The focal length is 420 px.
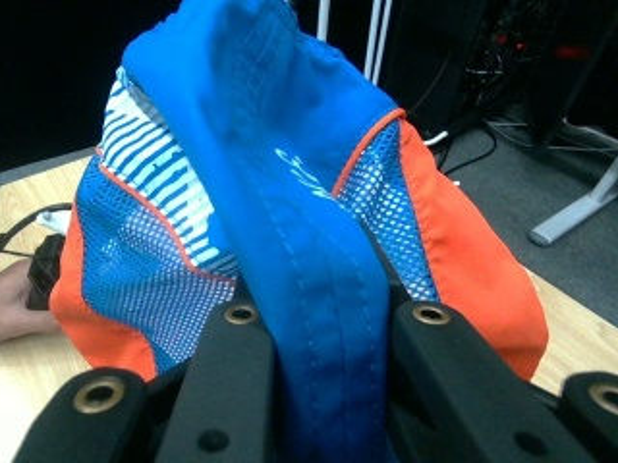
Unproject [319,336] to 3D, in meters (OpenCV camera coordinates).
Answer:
(0.002, 0.018, 0.072)

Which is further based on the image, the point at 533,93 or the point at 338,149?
the point at 533,93

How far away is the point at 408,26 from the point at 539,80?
61.0 cm

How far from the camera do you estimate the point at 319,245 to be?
0.252 feet

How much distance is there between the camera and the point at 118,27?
1.246 m

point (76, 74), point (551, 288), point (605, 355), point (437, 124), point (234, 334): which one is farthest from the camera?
point (437, 124)

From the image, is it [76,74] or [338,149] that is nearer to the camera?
[338,149]

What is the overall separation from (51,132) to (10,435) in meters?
1.257

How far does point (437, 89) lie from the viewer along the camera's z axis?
1.703m

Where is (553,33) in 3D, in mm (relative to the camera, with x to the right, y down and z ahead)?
(953, -779, 1735)

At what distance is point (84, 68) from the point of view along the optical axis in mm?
1260

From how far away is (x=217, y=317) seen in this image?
0.073 meters

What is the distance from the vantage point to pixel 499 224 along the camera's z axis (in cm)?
151.4

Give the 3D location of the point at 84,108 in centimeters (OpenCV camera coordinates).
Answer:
(-75.5, -41.2, 133.8)

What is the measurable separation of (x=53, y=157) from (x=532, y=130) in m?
1.864

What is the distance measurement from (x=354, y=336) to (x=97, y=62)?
58.54 inches

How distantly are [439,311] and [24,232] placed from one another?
1.898 feet

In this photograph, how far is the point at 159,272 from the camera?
0.099m

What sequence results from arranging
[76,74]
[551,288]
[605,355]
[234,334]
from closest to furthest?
[234,334] < [605,355] < [551,288] < [76,74]

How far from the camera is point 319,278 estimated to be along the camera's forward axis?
0.242 ft

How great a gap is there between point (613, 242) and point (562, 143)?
1.841ft

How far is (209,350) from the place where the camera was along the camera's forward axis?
2.53 inches

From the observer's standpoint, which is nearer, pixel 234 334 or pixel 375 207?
pixel 234 334
